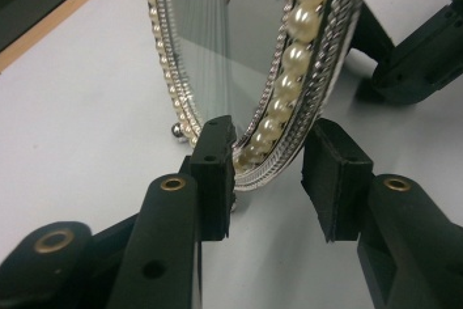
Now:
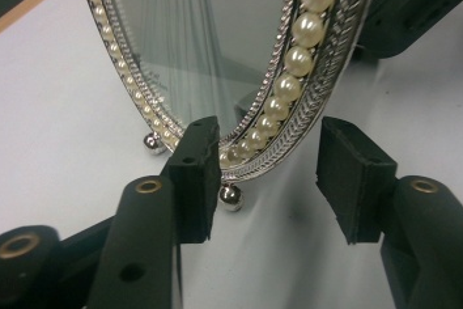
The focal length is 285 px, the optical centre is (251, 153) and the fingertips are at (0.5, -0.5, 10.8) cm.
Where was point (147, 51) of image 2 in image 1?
[184, 52]
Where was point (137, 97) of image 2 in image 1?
[172, 91]
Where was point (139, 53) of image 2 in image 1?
[178, 53]
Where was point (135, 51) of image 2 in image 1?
[176, 51]
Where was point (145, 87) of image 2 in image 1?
[179, 84]
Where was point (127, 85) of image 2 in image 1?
[166, 79]
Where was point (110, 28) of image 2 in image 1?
[159, 27]
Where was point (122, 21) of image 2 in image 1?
[170, 23]
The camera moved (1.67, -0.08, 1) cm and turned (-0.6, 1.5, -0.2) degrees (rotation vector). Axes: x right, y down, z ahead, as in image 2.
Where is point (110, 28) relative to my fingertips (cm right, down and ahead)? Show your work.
Match in image 1: (159, 27)
Lens distortion: small
With the camera's turn undone = (159, 27) rotated by (0.6, -1.5, 0.2) degrees = (151, 22)
Disparity in x = 151 − 110 = 41 px
Pixels from centre = 151 − 251 = -100 px
Depth = (focal length × move right − pixels from centre × move ahead) ÷ disparity = (285 × 1.67 − (-100) × 1) ÷ 41 = (475.95 − (-100)) ÷ 41 = 575.95 ÷ 41 = 14.0 cm
Right of the camera = (x − centre x) × depth ÷ focal length = (110 − 251) × 14.0 ÷ 285 = -6.9 cm
Down from the camera = (y − centre y) × depth ÷ focal length = (28 − 153) × 14.0 ÷ 285 = -6.1 cm
From the fingertips = (right, down, depth) − fingertips = (-6.9, -6.1, 14.0) − (0.5, -0.5, 10.8) = (-7.4, -5.6, 3.2) cm
Is that point where the fingertips would close? no
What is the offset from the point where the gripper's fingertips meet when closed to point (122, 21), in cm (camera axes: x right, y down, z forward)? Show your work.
Match in image 1: (170, 23)
Lens distortion: small
With the camera's turn undone = (170, 23) rotated by (0.6, -1.5, 0.2) degrees = (162, 18)
Disparity in x = 162 − 122 = 40 px
Pixels from centre = 162 − 251 = -89 px
Depth = (focal length × move right − pixels from centre × move ahead) ÷ disparity = (285 × 1.67 − (-89) × 1) ÷ 40 = (475.95 − (-89)) ÷ 40 = 564.95 ÷ 40 = 14.1 cm
Right of the camera = (x − centre x) × depth ÷ focal length = (122 − 251) × 14.1 ÷ 285 = -6.4 cm
Down from the camera = (y − centre y) × depth ÷ focal length = (21 − 153) × 14.1 ÷ 285 = -6.5 cm
From the fingertips = (right, down, depth) − fingertips = (-6.4, -6.5, 14.1) − (0.5, -0.5, 10.8) = (-6.9, -6.0, 3.3) cm
Is that point where the fingertips would close? no
